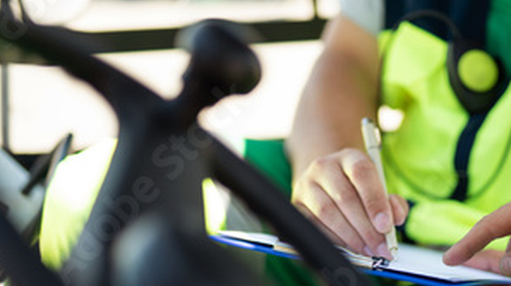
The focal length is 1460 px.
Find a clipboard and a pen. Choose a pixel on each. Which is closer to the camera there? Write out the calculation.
Clipboard: pixel (390, 269), depth ≈ 128.6 cm
Pen: pixel (378, 161), depth ≈ 146.0 cm
Comparison: 128.6 < 146.0
Closer: clipboard
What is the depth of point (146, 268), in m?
0.94
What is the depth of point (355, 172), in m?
1.44
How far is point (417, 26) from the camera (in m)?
1.59
